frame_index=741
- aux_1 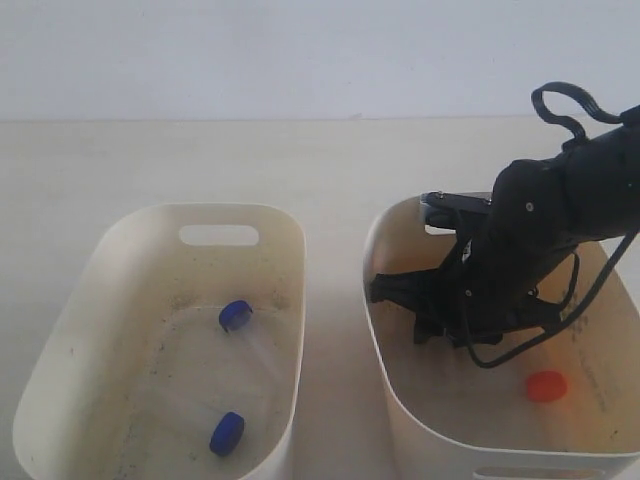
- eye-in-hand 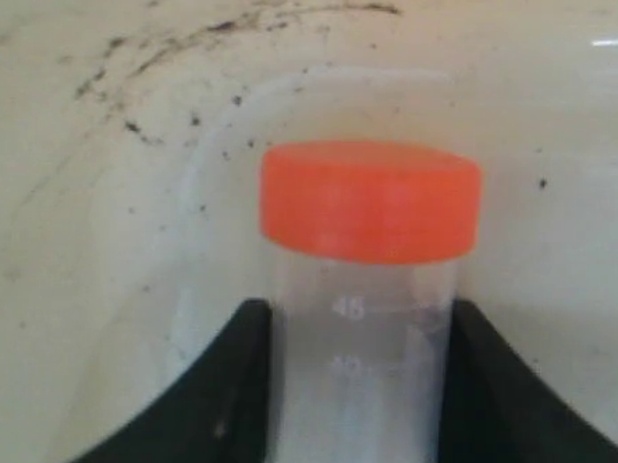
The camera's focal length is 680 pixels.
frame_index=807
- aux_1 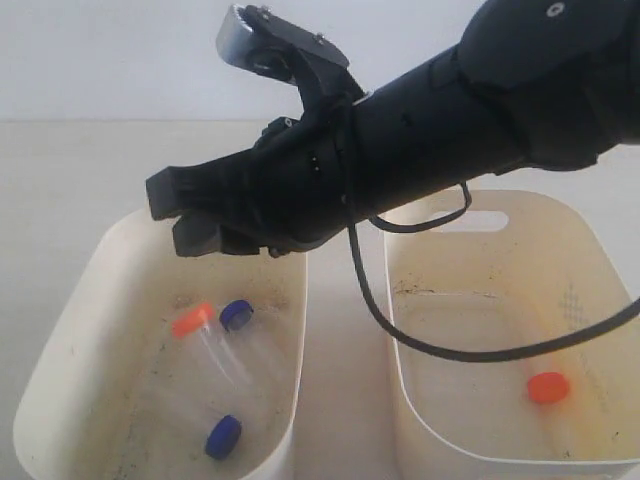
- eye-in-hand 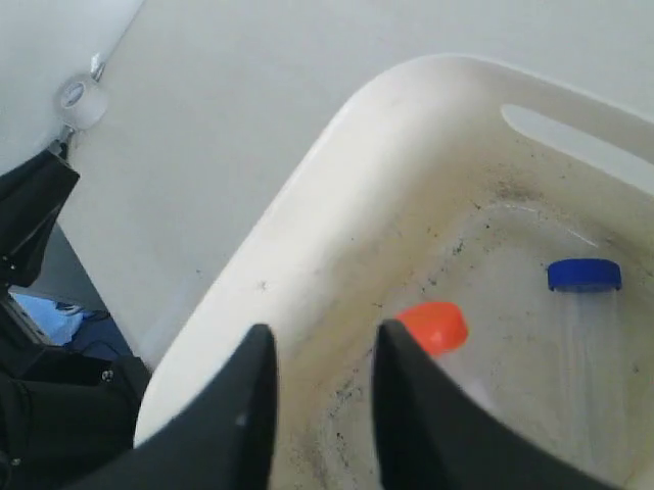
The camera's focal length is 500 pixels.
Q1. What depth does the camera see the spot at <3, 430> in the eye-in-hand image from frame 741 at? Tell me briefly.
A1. It's about 14.8 cm away.

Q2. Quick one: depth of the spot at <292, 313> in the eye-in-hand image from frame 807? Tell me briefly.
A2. Around 28.5 cm.

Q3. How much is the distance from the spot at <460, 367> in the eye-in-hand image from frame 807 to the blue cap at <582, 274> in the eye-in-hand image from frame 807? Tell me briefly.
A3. It comes to 8.7 cm.

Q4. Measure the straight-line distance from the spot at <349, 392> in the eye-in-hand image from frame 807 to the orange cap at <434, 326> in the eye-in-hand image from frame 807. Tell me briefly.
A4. Just about 7.6 cm.

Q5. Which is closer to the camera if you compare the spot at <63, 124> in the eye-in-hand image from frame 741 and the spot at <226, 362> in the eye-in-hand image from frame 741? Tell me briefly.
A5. It looks like the spot at <226, 362> in the eye-in-hand image from frame 741 is nearer.

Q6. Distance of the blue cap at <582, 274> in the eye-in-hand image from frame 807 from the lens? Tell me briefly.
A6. I'd say 27.2 cm.

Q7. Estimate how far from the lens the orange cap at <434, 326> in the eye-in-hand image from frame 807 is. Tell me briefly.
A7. 30.6 cm.

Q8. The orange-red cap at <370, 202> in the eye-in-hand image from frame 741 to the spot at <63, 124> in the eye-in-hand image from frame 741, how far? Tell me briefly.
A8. The distance is about 6.9 cm.

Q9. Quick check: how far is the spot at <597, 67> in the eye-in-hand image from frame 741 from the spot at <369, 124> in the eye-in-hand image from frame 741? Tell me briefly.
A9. The distance is about 3.8 cm.

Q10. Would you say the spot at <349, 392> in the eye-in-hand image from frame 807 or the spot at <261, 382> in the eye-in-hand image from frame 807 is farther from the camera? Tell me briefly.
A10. Probably the spot at <349, 392> in the eye-in-hand image from frame 807.

